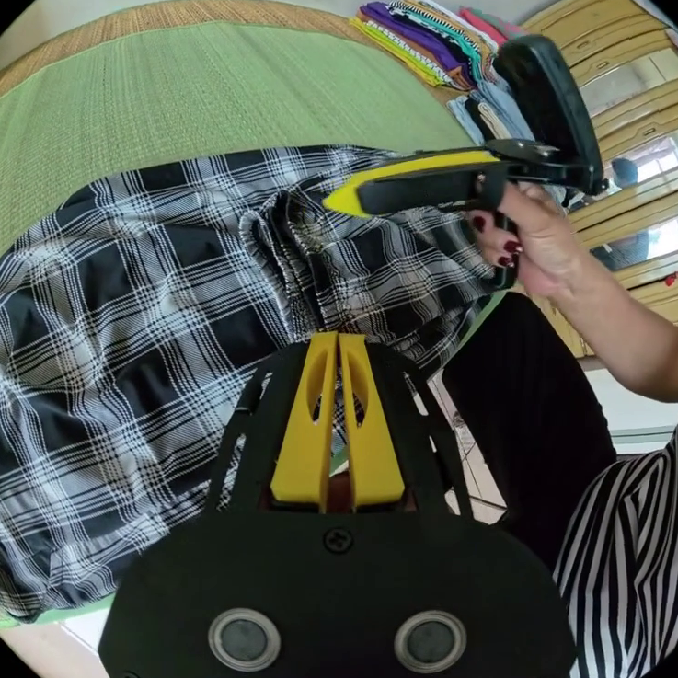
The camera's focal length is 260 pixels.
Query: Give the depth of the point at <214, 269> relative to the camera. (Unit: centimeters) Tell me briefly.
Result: The distance between the lens and the point at <214, 269> is 20.2 centimeters.
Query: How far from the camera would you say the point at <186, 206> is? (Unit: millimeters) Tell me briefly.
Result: From the lens, the point at <186, 206> is about 193 millimeters away.
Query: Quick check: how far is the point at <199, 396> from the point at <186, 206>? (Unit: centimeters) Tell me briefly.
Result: distance from the point at <199, 396> to the point at <186, 206> is roughly 16.7 centimeters
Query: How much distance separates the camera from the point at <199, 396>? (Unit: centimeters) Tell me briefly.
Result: The camera sees the point at <199, 396> at a depth of 17.5 centimeters.
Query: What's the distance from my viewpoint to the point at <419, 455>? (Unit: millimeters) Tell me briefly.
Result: The camera sees the point at <419, 455> at a depth of 70 millimeters.
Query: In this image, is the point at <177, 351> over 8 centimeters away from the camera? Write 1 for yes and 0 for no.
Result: 1
